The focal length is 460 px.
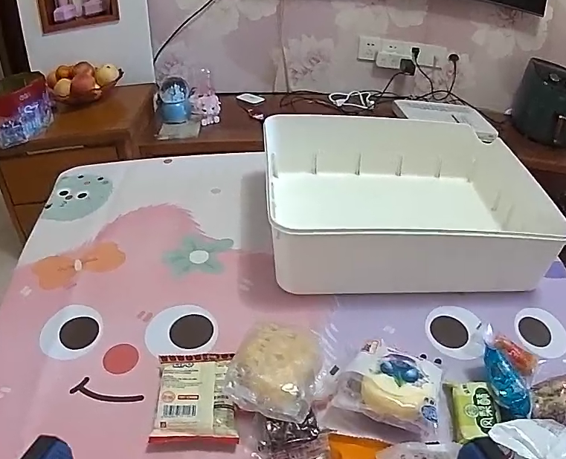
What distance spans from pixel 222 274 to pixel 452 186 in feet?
1.18

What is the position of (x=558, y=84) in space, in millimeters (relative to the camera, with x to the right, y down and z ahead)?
(1000, -576, 1402)

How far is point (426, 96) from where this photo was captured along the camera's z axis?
5.580 feet

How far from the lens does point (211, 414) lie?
32.5 centimetres

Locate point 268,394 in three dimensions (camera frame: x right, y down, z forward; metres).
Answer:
(-0.010, 0.115, 0.307)

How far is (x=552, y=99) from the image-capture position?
4.676ft

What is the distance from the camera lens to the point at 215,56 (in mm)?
1598

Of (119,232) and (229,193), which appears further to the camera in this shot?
(229,193)

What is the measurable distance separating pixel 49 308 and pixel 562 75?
1760 millimetres

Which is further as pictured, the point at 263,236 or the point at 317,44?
the point at 317,44

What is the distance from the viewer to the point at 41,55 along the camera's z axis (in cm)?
140.0

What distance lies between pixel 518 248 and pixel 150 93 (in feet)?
4.31

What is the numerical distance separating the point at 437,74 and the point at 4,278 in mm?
1784

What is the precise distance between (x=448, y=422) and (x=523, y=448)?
92mm

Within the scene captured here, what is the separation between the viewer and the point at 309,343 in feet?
1.19

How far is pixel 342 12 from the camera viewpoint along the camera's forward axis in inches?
59.61

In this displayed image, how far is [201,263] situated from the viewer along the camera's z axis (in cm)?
48.5

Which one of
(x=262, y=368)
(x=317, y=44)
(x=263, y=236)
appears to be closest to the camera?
(x=262, y=368)

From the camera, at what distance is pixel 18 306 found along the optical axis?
430mm

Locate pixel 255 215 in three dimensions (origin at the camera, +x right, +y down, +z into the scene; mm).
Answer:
(-33, -18, 554)

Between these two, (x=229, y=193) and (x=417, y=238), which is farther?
(x=229, y=193)

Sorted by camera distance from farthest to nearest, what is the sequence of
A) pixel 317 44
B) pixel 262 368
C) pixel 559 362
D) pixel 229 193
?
pixel 317 44 > pixel 229 193 > pixel 559 362 > pixel 262 368

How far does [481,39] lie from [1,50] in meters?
2.84
